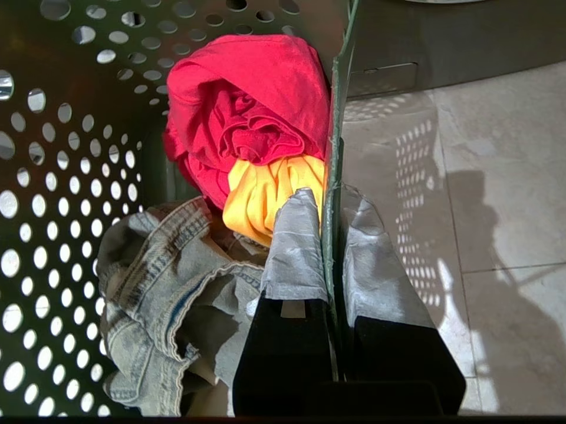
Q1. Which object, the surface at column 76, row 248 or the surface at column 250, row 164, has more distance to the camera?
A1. The surface at column 250, row 164

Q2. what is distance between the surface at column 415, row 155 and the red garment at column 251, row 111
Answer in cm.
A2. Approx. 60.0 centimeters

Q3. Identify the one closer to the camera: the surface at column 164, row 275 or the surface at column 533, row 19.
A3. The surface at column 164, row 275

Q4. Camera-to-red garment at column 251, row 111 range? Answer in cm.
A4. Approx. 30.8 centimeters

